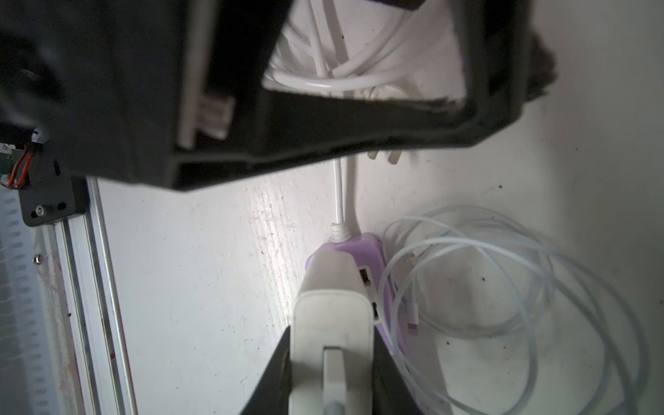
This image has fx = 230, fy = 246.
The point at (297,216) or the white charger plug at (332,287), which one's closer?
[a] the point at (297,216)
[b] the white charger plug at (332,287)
b
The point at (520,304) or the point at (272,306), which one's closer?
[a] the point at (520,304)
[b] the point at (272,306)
a
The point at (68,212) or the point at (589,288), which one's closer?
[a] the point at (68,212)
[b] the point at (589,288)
b
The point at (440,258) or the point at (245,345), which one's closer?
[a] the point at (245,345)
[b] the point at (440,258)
b
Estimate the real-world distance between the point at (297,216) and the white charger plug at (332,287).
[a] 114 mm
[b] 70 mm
a
